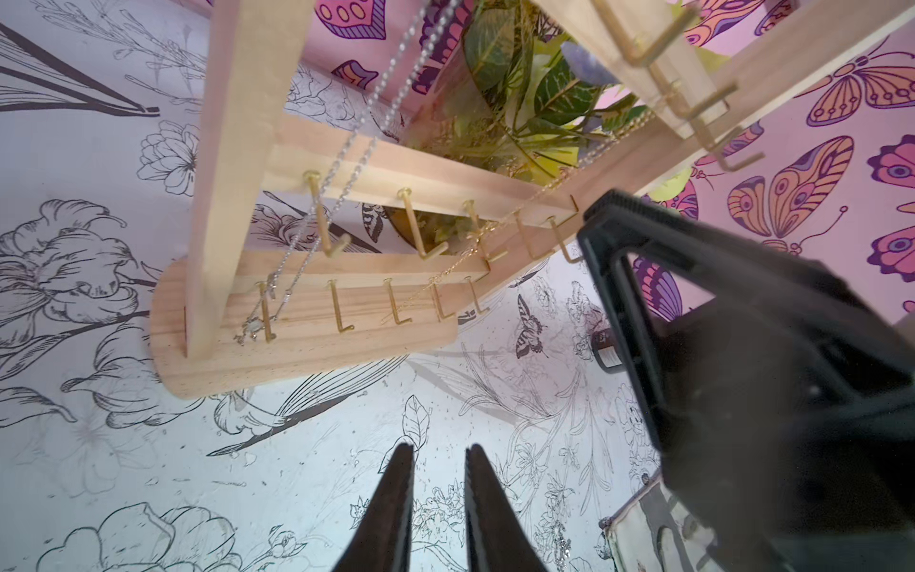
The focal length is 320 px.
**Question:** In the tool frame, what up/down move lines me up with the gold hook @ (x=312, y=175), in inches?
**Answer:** up by 2.7

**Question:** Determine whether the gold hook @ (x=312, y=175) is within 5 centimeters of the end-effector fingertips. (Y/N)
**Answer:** N

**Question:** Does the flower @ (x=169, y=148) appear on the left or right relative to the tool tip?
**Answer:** left

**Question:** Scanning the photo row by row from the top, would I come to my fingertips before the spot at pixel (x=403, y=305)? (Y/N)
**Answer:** N

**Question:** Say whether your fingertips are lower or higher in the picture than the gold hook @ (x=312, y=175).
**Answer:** lower

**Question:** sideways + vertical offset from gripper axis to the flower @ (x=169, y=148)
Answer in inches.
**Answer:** left by 8.4, then up by 2.4

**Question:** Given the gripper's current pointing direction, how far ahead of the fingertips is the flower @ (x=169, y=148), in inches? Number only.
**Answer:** 8.2

